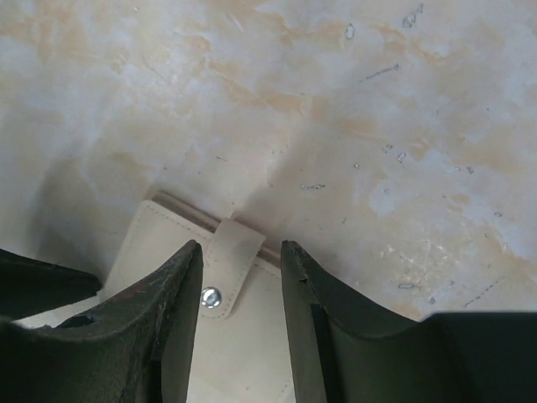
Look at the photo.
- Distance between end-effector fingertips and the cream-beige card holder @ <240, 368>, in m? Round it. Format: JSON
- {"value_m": 0.07}
